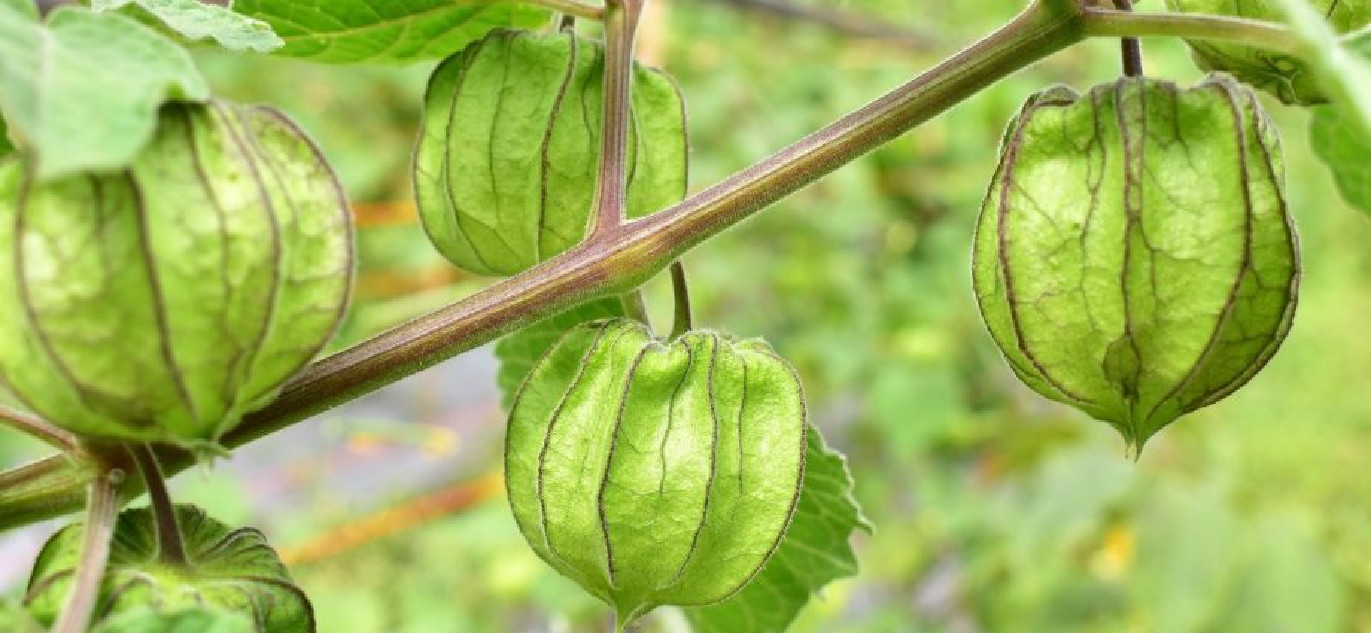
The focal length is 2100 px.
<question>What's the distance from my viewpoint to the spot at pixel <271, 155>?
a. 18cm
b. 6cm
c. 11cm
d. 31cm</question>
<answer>a.</answer>
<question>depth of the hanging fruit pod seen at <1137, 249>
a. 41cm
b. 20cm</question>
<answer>b.</answer>
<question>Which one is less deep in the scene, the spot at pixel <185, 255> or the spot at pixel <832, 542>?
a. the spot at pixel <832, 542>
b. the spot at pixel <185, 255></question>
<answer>b.</answer>
